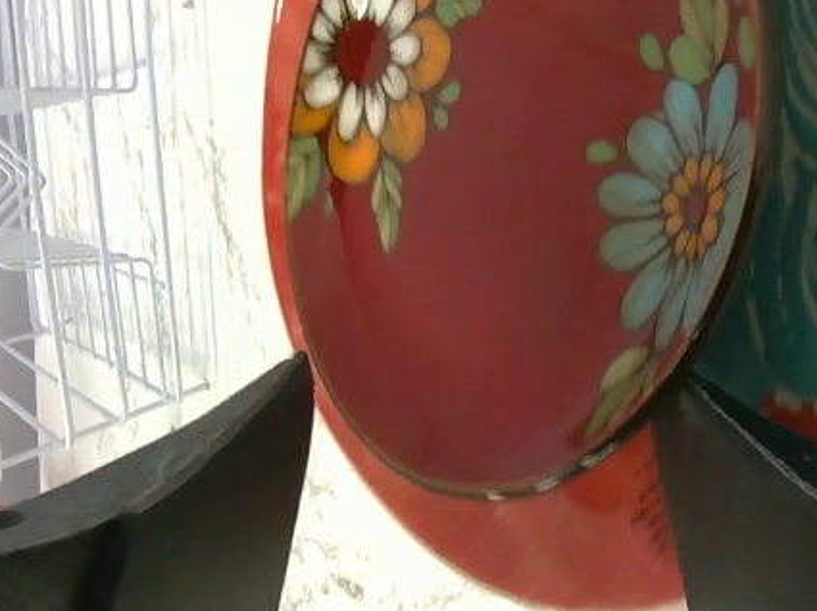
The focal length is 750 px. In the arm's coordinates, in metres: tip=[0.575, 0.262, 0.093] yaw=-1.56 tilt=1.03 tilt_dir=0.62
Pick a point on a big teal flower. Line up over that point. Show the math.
Big teal flower: at (679, 206)
Going straight down, the gripper lands at: (568, 354)
Offset right in the image ≈ 0.026 m
Offset up in the image ≈ 0.034 m
Image right, in the arm's axes = (cos(yaw), sin(yaw)) = (cos(-1.56), sin(-1.56)) = (0.011, -1.000)
Image up, in the arm's axes = (-sin(yaw), cos(yaw)) = (1.000, 0.011)
Move = offset right × image right + offset up × image up = 0.026 × (0.011, -1.000) + 0.034 × (1.000, 0.011) = (0.034, -0.026) m
Goal = tip + move = (0.575, 0.262) + (0.034, -0.026) = (0.609, 0.236) m
Length of the move = √(0.034² + (-0.026)²) = 0.043 m
Lined up already (within 0.02 m)? 0.043 ≥ 0.02, so no
